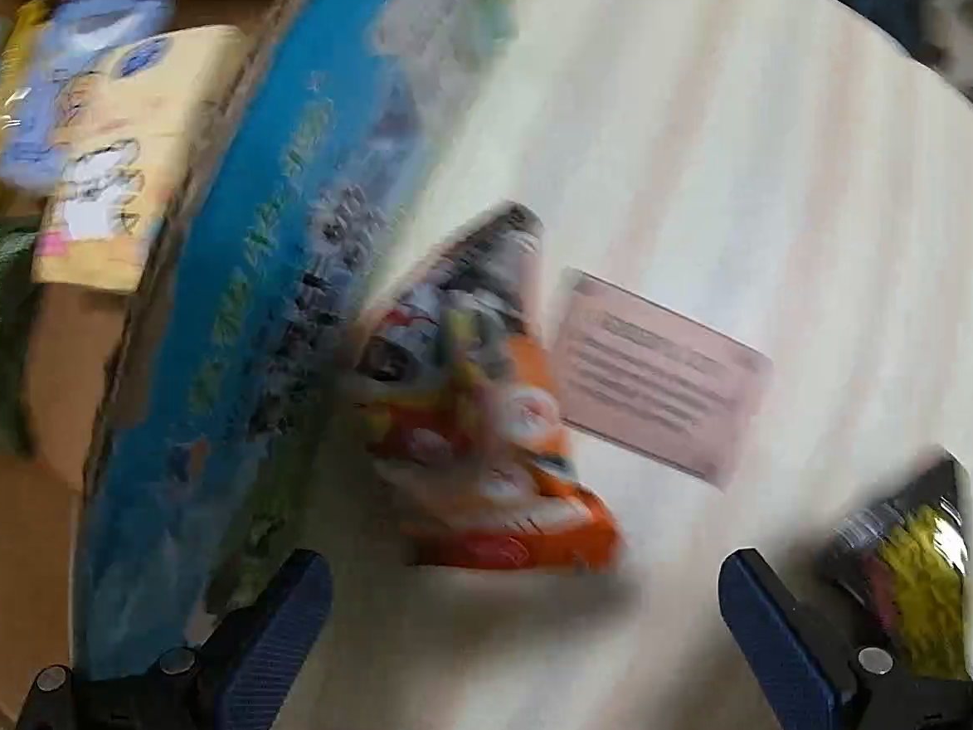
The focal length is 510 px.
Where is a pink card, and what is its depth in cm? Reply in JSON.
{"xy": [665, 381], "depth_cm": 16.1}
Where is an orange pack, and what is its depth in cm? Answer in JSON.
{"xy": [495, 443], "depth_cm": 11.8}
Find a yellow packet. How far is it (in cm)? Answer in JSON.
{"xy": [122, 177], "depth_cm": 10.4}
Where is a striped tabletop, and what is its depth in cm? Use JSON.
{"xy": [810, 177], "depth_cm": 15.7}
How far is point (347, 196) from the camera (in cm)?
10.5
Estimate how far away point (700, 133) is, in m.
0.157
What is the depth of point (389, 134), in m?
0.109
